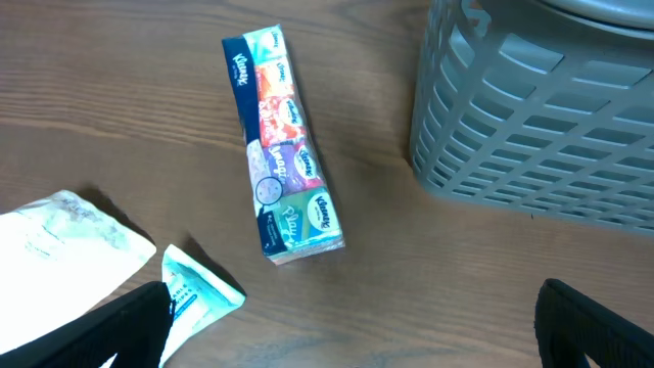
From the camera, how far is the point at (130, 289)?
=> 327 mm
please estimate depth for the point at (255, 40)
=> 381 mm
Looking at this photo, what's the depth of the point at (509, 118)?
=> 201 mm
